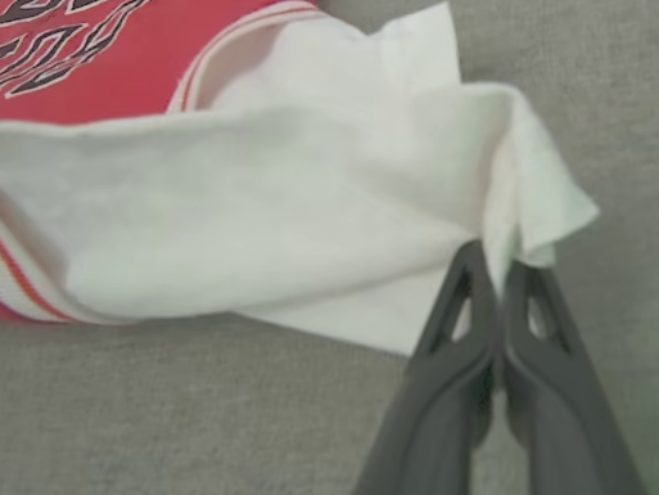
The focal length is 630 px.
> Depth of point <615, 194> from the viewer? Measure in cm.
12.5 centimeters
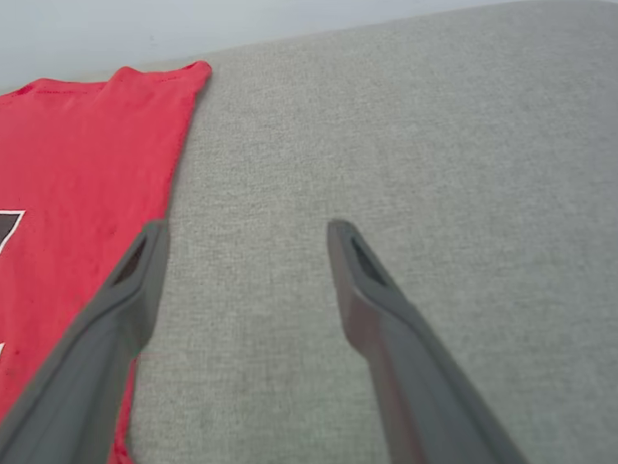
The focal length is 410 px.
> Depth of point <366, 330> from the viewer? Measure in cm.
8.6 centimeters
